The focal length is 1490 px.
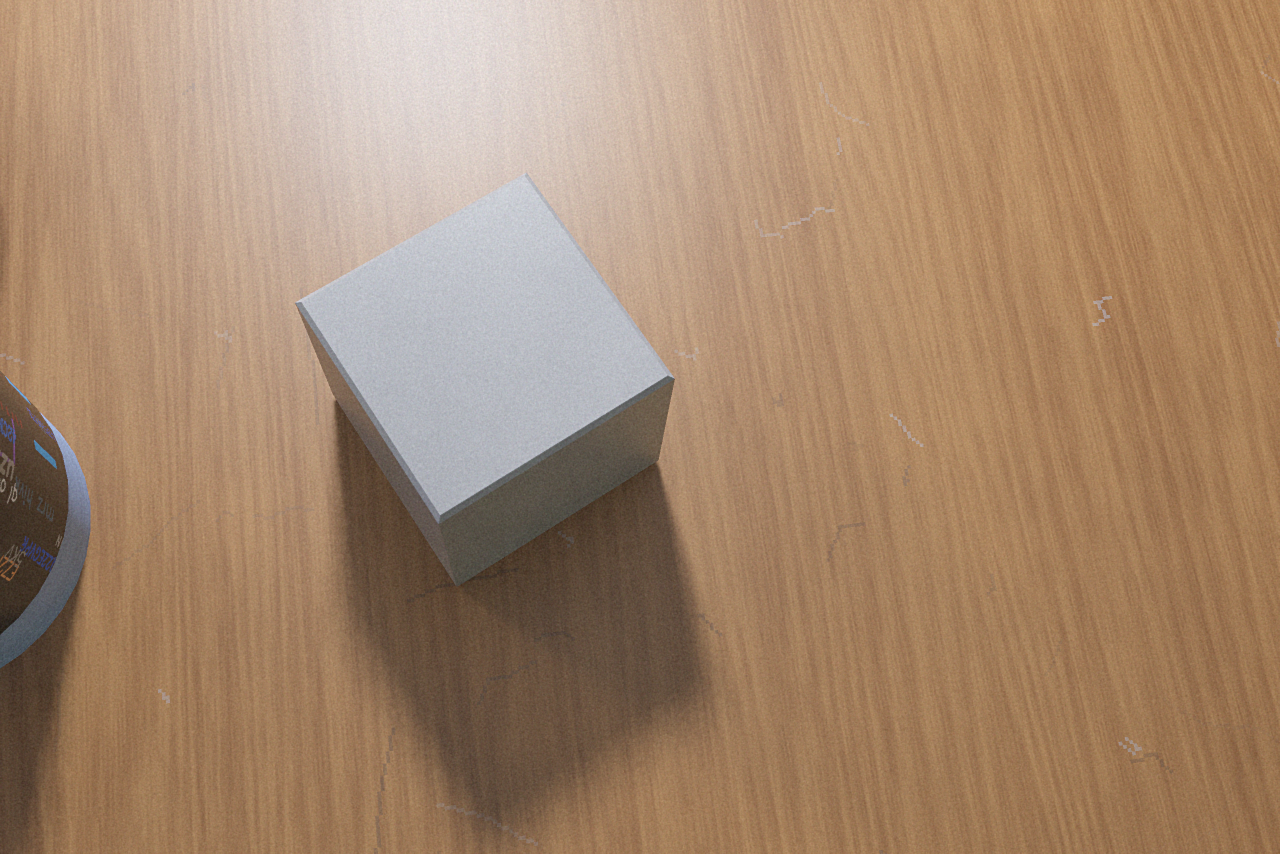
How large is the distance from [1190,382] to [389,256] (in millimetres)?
179

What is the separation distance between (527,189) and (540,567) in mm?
79

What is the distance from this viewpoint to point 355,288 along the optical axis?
0.274 meters

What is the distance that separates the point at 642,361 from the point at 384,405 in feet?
0.155

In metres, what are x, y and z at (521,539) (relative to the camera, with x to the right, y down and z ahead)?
(-0.024, 0.023, 0.305)

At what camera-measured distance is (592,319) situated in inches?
10.79

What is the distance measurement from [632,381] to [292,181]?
112 mm

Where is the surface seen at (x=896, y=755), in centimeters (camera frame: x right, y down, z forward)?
(5.2, 6.6, 30.1)

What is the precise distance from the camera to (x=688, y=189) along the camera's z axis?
341mm

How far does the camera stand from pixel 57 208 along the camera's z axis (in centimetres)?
33.1

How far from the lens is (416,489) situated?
0.263m

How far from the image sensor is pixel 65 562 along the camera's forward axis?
0.296 metres

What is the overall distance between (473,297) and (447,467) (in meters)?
0.033

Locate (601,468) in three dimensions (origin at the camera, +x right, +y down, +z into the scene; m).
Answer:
(-0.008, 0.008, 0.295)

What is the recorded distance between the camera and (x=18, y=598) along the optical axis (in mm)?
281

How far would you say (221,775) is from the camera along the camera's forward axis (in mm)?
293

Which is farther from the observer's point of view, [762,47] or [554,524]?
[762,47]

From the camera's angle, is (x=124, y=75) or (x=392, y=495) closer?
(x=392, y=495)

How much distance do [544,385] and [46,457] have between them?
3.85 inches

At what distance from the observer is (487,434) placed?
0.872 ft

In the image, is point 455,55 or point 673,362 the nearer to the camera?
point 673,362
